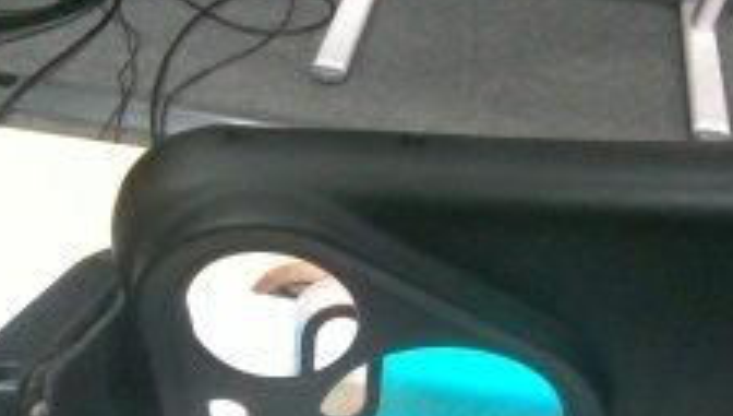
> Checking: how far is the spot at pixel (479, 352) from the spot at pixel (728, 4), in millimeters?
1897
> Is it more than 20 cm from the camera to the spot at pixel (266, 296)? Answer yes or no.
yes
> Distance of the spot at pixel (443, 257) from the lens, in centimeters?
7
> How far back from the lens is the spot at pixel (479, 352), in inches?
3
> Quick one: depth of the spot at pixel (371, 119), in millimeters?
1366
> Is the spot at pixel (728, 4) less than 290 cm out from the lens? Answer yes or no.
yes
